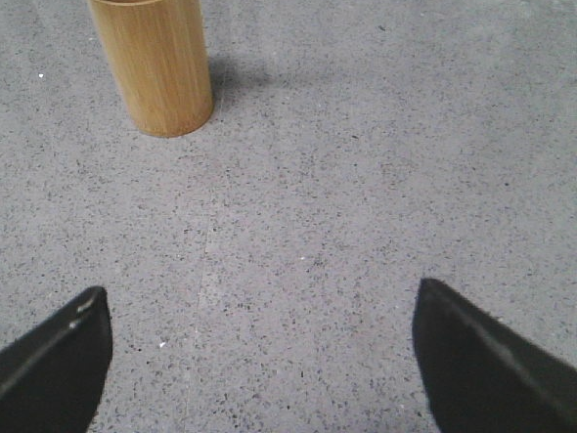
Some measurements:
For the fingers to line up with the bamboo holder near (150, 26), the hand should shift 8.5 cm to the left.
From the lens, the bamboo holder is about 34.9 cm away.
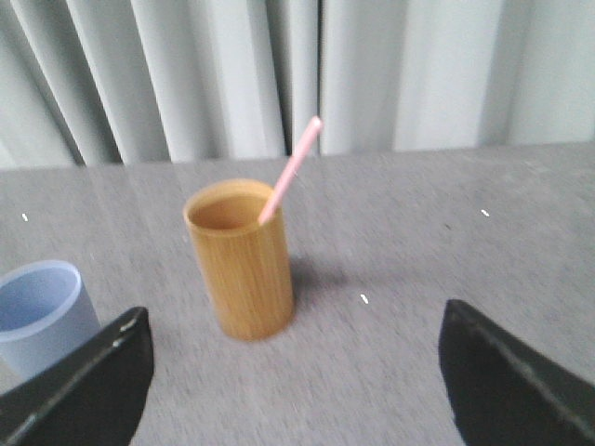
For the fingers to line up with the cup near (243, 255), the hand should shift 4.6 cm to the left.
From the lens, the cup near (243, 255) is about 37.0 cm away.
